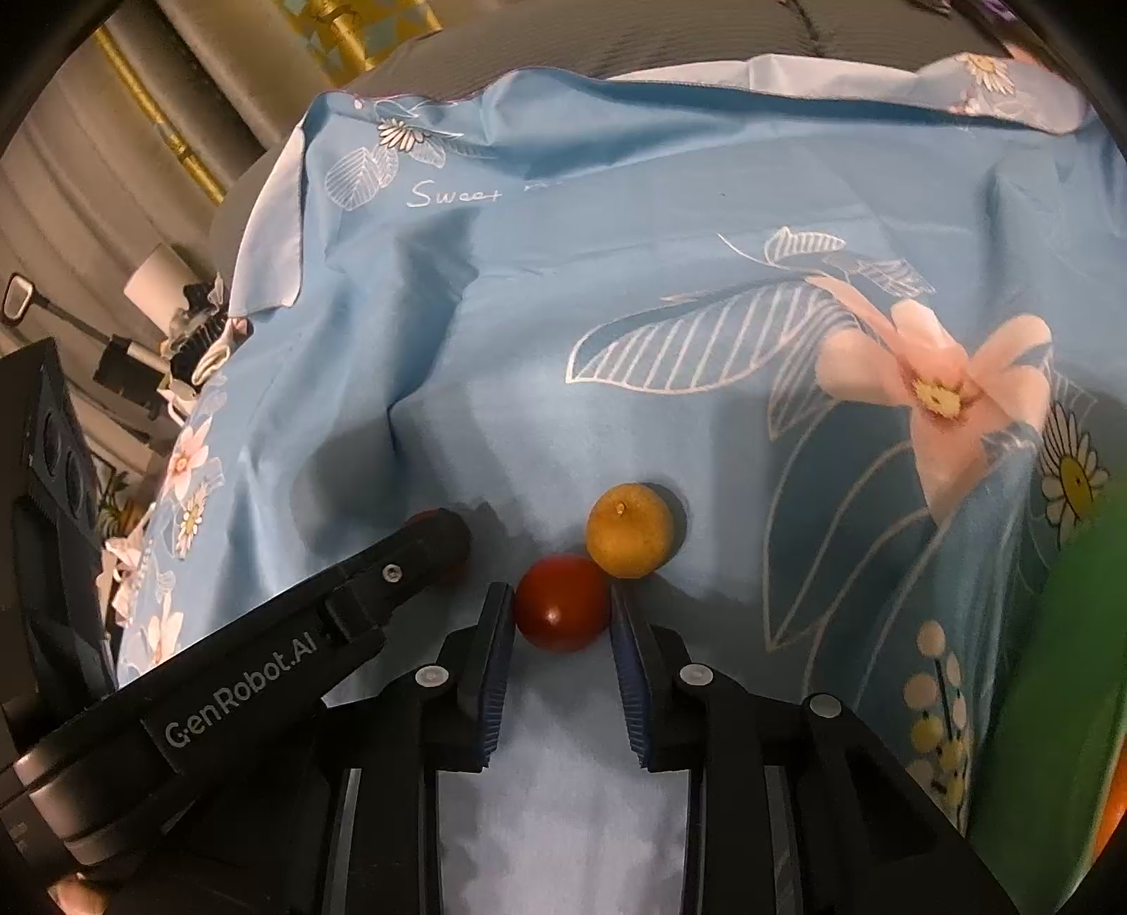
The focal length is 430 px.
Edge to edge, the yellow fruit spans one inch.
Taking depth into account, the yellow fruit at (629, 530) and the red tomato at (562, 604) are one inch apart.
